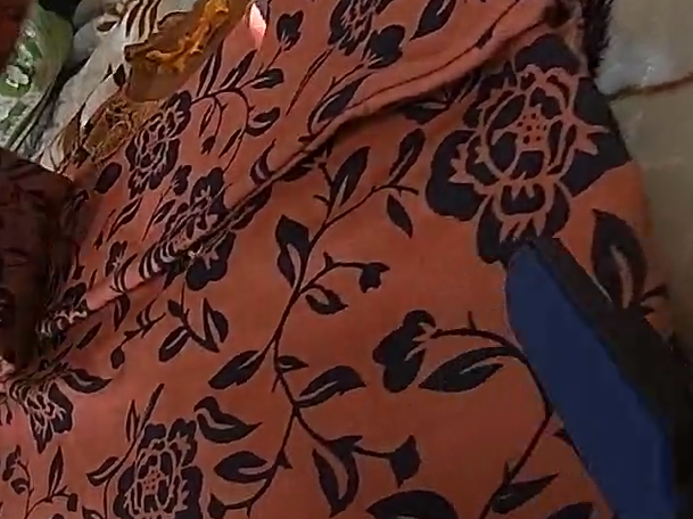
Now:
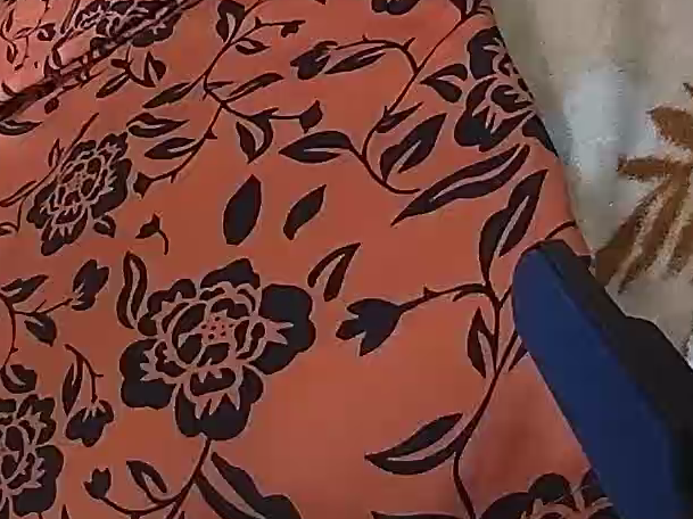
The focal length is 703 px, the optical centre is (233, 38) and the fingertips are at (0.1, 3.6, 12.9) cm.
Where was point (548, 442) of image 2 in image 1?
out of view
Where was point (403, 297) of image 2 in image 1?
out of view
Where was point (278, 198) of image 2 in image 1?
out of view
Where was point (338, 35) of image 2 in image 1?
[435, 305]
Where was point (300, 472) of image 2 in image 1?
out of view
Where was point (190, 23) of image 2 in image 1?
[247, 253]
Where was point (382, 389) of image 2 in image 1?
out of view
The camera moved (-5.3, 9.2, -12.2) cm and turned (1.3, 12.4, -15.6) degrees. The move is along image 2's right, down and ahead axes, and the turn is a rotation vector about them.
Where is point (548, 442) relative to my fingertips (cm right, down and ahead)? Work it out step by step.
Match in image 1: out of view, so can't triangulate
Depth ≈ 14.3 cm
Right of the camera ≈ 8.0 cm
Down from the camera ≈ 10.2 cm
Offset = (right, down, depth) - fingertips = (8.0, 10.2, 14.3) - (0.1, 3.6, 12.9) = (7.9, 6.6, 1.4) cm
Between the fingers? no
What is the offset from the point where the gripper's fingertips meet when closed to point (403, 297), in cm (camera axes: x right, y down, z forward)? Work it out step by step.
Match in image 1: out of view, so can't triangulate
Depth ≈ 20.0 cm
Right of the camera ≈ 5.2 cm
Down from the camera ≈ 7.9 cm
Offset = (right, down, depth) - fingertips = (5.2, 7.9, 20.0) - (0.1, 3.6, 12.9) = (5.1, 4.3, 7.1) cm
Between the fingers? no
